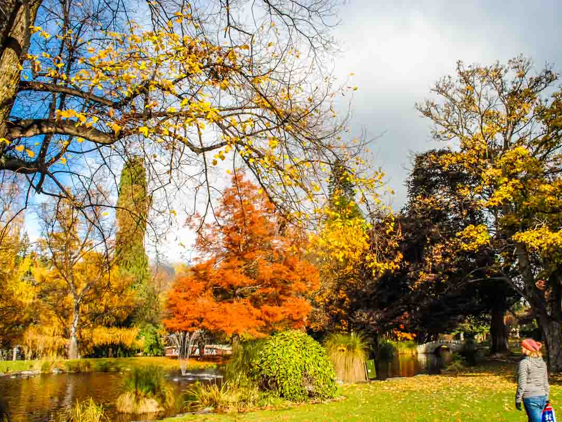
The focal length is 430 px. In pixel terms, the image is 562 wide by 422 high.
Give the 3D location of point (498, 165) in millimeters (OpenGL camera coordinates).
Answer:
(8587, 1781, -17041)

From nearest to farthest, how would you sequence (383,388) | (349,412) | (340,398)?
(349,412) < (340,398) < (383,388)

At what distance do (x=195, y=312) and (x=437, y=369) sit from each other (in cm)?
1284

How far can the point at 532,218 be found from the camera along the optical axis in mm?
15058

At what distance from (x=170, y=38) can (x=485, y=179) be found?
14686 millimetres

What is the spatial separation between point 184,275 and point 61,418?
12.9 metres

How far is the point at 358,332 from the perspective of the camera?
21.1 m

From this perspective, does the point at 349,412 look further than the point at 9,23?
Yes

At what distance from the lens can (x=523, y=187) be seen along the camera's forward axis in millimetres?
15102

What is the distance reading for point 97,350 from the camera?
2792 centimetres

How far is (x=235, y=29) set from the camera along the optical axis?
5.70 m

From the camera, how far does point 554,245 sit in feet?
43.1

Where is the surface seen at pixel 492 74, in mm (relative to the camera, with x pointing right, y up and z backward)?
(8814, 5676, -17965)

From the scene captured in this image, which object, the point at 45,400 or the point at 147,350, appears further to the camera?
the point at 147,350

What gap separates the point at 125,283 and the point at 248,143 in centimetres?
2462

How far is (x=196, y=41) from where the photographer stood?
17.4ft

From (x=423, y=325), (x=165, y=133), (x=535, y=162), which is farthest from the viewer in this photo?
(x=423, y=325)

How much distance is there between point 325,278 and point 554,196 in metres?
14.2

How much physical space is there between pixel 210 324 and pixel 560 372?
44.7 ft

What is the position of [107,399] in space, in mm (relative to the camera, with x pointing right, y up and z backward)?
(-5048, -5488, -12449)

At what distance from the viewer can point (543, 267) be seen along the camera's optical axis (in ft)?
52.5

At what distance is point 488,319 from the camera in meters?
30.2

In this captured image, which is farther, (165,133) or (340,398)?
(340,398)
